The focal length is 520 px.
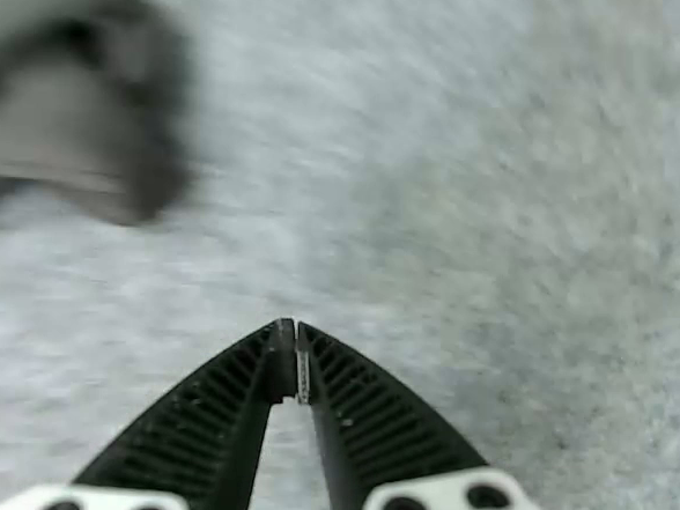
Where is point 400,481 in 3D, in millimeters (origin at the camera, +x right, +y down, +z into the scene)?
(9, 34, 80)

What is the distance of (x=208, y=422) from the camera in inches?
3.59

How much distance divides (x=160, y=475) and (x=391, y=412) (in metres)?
0.040

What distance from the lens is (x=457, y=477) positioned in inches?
3.12

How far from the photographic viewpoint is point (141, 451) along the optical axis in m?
0.084

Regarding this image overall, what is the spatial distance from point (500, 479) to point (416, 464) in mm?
13

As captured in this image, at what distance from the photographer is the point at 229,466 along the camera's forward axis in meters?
0.086

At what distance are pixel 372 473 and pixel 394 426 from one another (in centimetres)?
1.2

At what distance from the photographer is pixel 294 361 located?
11.5 centimetres

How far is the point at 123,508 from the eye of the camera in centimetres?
7.0

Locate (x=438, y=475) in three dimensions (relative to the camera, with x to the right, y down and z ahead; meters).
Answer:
(0.015, 0.033, 0.081)

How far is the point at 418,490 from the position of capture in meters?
0.076

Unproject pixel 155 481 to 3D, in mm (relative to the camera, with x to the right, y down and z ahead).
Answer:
(-28, 34, 79)

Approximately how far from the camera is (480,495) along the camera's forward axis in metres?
0.078

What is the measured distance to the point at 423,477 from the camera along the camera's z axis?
0.081 meters
